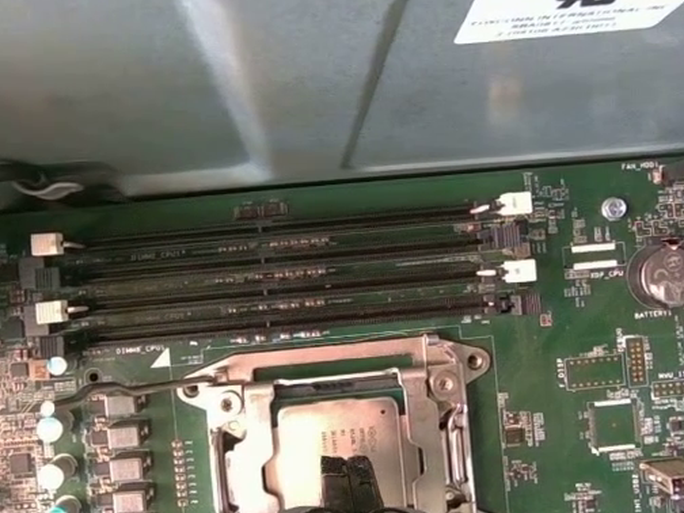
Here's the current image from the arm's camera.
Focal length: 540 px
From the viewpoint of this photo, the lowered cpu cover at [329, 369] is 17 centimeters away.
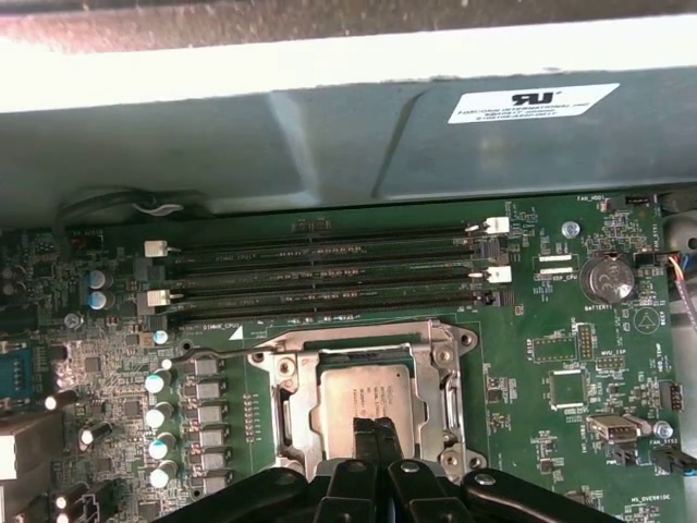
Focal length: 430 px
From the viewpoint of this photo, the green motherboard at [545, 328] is 20 centimeters away.
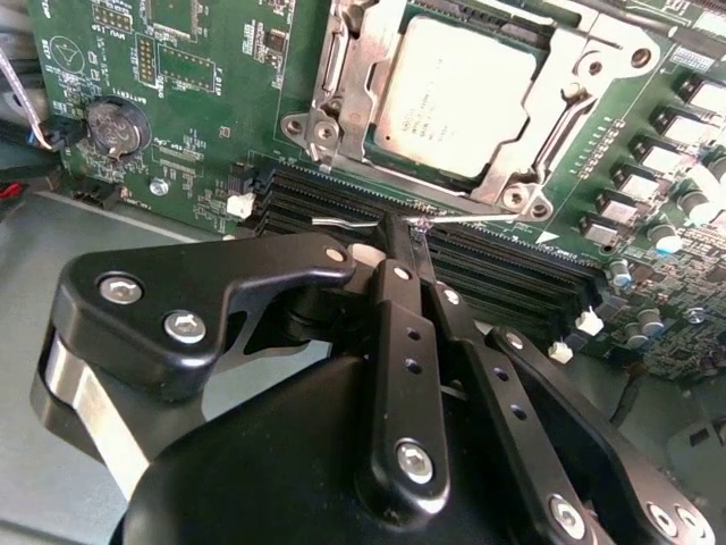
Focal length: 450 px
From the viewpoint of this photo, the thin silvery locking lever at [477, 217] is 17 centimeters away.
